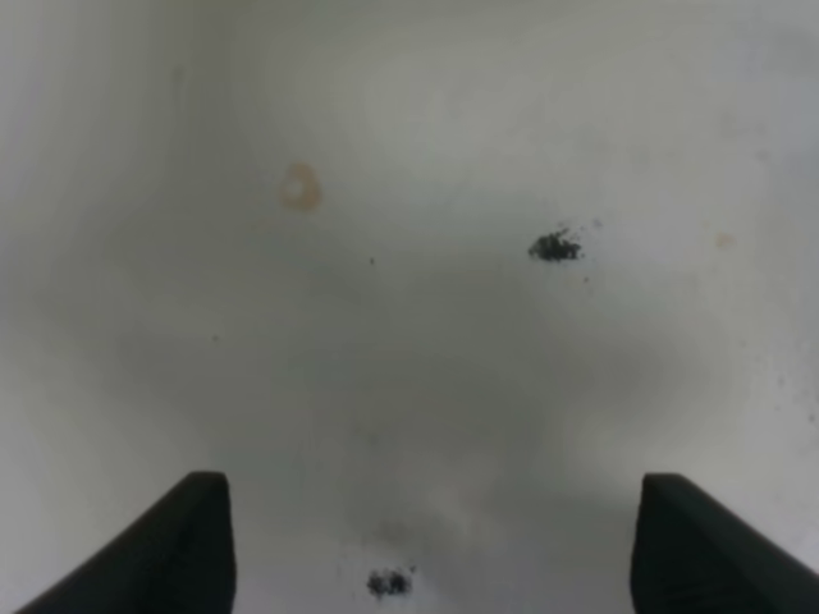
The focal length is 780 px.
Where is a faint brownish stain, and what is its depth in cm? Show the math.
Position in the image: (301, 187)
Edge pixels: (296, 209), (309, 166)
Size in pixels = sqrt((309 - 296)^2 + (209 - 166)^2) = 45 px
Actual size: about 1.1 cm
Depth = focal length * actual size / size in pixels = 780 * 1.1 / 45 = 19.1 cm
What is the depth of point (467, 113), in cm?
18.1
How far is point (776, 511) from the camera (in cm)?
16.7
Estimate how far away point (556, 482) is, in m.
0.177
